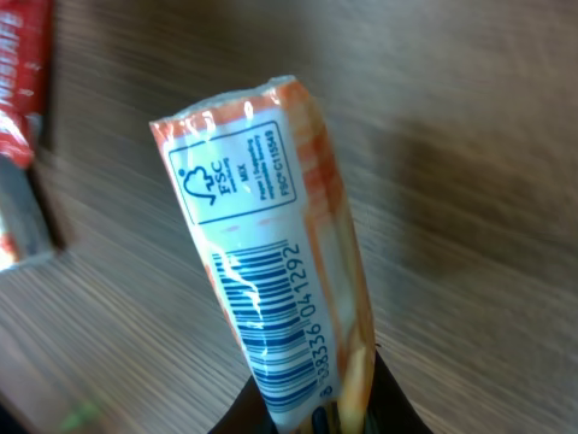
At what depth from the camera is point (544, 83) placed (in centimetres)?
9.8

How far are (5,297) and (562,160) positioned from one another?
1.262 ft

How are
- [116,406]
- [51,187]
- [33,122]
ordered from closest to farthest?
[33,122] < [51,187] < [116,406]

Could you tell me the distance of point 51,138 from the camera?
23.7 cm

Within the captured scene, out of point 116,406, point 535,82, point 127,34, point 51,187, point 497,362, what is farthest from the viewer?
point 116,406

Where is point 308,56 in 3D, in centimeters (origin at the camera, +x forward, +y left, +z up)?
(13.4, -0.7, 5.5)

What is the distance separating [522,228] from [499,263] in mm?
13

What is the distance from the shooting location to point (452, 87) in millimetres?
111

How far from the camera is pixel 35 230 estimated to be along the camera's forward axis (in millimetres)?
251

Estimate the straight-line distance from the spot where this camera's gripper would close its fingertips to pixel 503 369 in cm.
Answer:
6.9

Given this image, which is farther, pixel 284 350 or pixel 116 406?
pixel 116 406

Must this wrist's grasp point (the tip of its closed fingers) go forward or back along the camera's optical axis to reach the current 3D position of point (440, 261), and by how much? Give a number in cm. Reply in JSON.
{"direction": "forward", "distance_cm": 3.0}

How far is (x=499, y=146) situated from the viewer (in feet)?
0.352

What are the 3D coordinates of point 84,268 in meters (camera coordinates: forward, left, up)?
(0.251, 0.124, -0.031)

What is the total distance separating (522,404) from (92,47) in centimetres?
23.6

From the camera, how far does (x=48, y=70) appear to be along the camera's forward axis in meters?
0.221

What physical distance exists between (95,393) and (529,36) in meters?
0.320

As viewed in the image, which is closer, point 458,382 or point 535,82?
point 535,82

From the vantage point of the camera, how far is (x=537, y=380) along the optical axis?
116 millimetres

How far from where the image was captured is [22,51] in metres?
0.210

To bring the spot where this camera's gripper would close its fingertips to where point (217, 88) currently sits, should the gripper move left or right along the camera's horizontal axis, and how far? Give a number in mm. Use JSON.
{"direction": "left", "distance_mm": 37}

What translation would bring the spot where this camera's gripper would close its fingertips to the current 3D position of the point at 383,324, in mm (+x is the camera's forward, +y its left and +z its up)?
(48, -27, -5)

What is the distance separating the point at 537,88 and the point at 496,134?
0.60 inches

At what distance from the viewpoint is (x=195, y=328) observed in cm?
20.5

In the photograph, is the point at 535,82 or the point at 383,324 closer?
the point at 535,82

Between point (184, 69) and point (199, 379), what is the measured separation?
155 millimetres

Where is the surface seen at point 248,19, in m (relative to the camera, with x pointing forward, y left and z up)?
(0.145, 0.014, 0.072)
